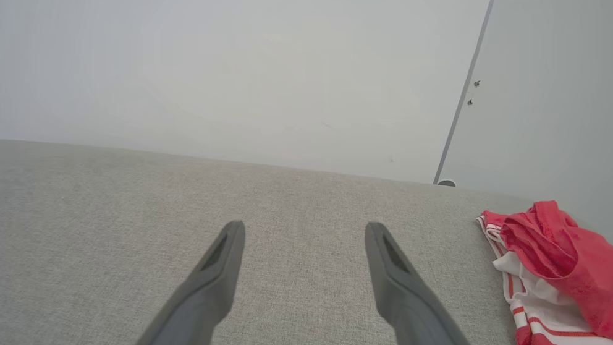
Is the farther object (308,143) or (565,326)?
(308,143)

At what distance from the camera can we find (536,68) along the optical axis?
1.885 ft

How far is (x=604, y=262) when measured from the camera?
0.725ft

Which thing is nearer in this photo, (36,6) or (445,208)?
(445,208)

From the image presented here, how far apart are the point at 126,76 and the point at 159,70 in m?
0.07

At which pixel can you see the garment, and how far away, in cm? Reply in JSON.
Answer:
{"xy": [579, 289], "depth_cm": 19.8}

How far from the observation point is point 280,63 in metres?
0.58

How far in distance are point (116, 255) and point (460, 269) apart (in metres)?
0.31

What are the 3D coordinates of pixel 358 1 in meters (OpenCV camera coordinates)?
(0.088, -0.291, 0.521)

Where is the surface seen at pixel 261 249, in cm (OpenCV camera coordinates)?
(-4.1, 7.1, 27.7)

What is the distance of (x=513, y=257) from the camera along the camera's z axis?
272 mm

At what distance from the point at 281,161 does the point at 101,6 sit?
0.45 meters

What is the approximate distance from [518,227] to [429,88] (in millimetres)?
377

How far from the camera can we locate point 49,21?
571 mm

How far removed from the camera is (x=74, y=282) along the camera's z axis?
23.1cm

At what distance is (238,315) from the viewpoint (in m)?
0.22

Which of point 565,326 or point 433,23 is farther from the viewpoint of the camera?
point 433,23

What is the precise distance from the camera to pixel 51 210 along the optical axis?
0.31 metres
